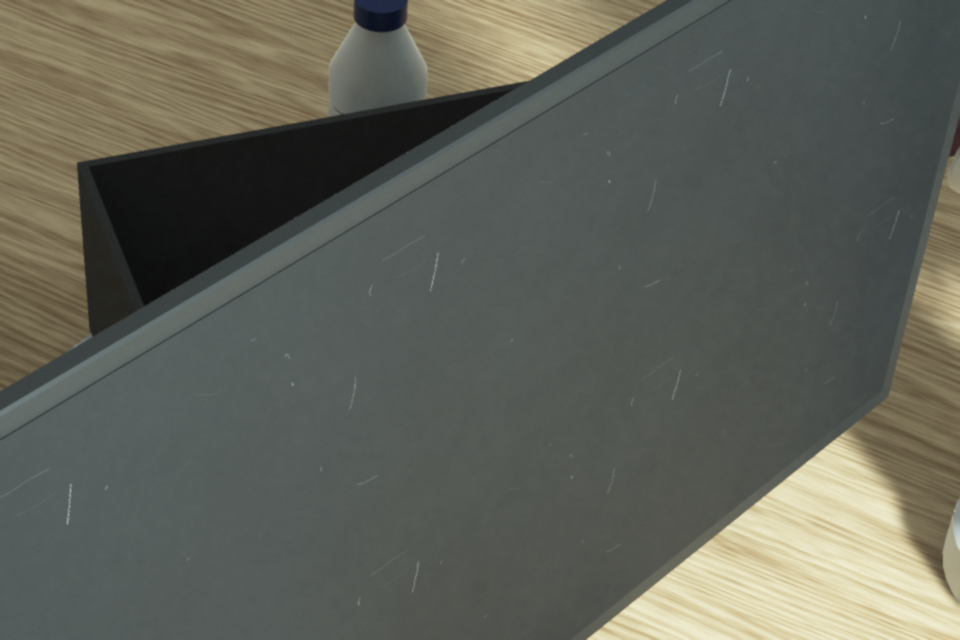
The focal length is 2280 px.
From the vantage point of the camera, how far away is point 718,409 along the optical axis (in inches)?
38.63

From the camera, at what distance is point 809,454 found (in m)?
1.091

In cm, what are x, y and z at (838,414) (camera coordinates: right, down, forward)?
(17.1, 4.5, 109.1)

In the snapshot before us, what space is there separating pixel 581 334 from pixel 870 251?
0.218 meters

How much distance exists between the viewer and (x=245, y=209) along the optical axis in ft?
4.148

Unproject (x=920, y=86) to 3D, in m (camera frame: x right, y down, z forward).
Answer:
(0.186, -0.099, 0.964)

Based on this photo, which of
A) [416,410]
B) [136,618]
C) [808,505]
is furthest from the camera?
[808,505]

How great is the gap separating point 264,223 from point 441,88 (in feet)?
0.784

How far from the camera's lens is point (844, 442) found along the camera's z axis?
1257 millimetres

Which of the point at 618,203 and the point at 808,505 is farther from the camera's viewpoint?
the point at 808,505

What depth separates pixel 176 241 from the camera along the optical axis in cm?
126.1

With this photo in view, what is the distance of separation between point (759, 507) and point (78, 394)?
638 mm

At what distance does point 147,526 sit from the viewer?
701 millimetres

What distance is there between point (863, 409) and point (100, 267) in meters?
0.403

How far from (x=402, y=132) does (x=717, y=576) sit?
0.302m

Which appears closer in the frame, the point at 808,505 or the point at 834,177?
the point at 834,177

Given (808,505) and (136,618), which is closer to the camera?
(136,618)

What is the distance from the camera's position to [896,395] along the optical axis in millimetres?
1287

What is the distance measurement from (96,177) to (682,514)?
15.35 inches

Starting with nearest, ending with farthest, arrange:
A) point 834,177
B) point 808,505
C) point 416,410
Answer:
point 416,410, point 834,177, point 808,505

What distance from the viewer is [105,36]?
1493mm

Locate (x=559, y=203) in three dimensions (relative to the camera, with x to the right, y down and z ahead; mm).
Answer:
(27, -40, 787)

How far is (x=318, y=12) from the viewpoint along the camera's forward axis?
1.527 m
